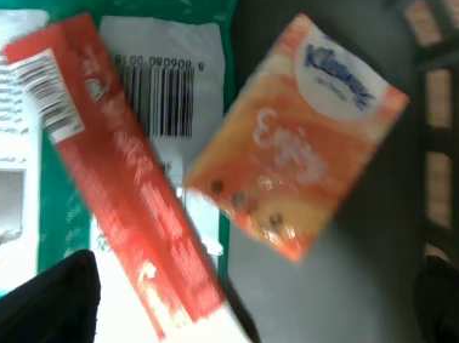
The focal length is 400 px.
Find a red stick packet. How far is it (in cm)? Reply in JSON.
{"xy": [58, 58], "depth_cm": 14.4}
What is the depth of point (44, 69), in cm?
14.4
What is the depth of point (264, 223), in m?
0.13
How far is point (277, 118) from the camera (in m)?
0.14
